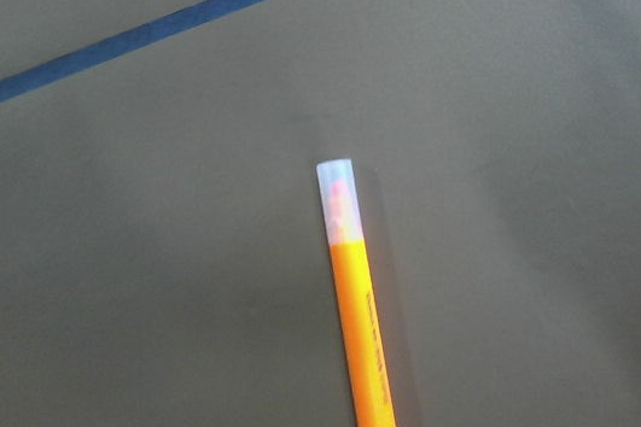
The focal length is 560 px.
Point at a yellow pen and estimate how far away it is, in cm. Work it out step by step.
Location: (363, 327)
Edge pixels: (339, 312), (375, 306)
Size in the image = sqrt((375 - 339)^2 + (312 - 306)^2) = 36 px
Real size ≈ 1.6 cm
Depth = focal length * real size / size in the image = 560 * 1.6 / 36 = 24.9 cm
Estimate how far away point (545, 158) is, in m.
0.254
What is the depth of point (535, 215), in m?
0.252
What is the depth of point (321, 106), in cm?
25.9
